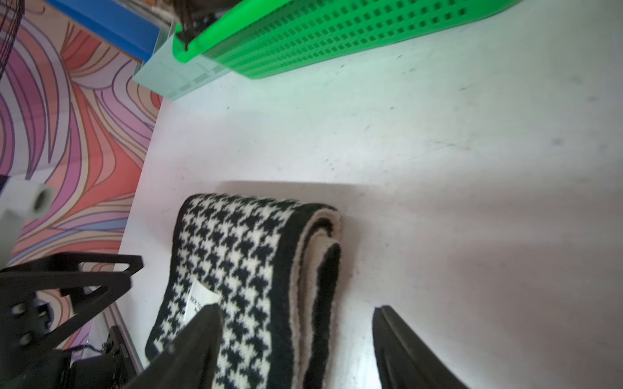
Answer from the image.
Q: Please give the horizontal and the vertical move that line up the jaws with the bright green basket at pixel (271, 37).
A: Left: 2.9 centimeters; up: 11.8 centimeters.
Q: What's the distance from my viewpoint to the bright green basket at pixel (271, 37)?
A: 19.3 centimeters.
